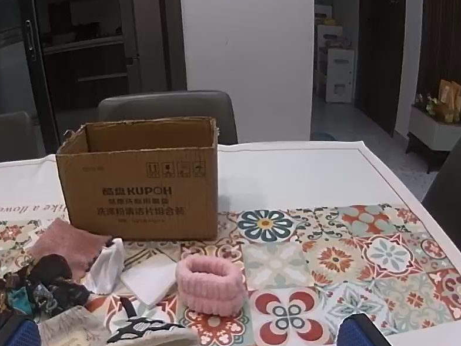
Operator: Which one would be too big for the other's tight-fitting case, the pink cloth seen at (x=210, y=285) or the cardboard box seen at (x=145, y=179)?
Robot: the cardboard box
Operator: Is this statement false or true: the cardboard box seen at (x=145, y=179) is larger than the pink cloth seen at (x=210, y=285) in real life?
Robot: true
